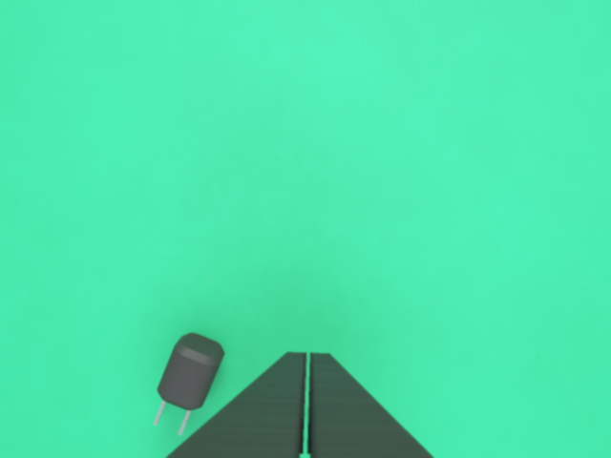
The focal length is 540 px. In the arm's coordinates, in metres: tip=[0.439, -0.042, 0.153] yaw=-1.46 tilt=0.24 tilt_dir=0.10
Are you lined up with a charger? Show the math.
Charger: at (189, 374)
Spot straight below the gripper: (310, 269)
Offset right in the image: about -0.053 m
Offset up in the image: about -0.045 m
Image right, in the arm's axes = (cos(yaw), sin(yaw)) = (cos(-1.46), sin(-1.46)) = (0.111, -0.994)
Image up, in the arm's axes = (-sin(yaw), cos(yaw)) = (0.994, 0.111)
Move = offset right * image right + offset up * image up = -0.053 * (0.111, -0.994) + (-0.045) * (0.994, 0.111) = (-0.051, 0.048) m
Target = tip + move = (0.439, -0.042) + (-0.051, 0.048) = (0.388, 0.006) m
Length of the move = sqrt((-0.051)^2 + 0.048^2) = 0.070 m
Lined up (within 0.02 m)? 0.070 >= 0.02, so no
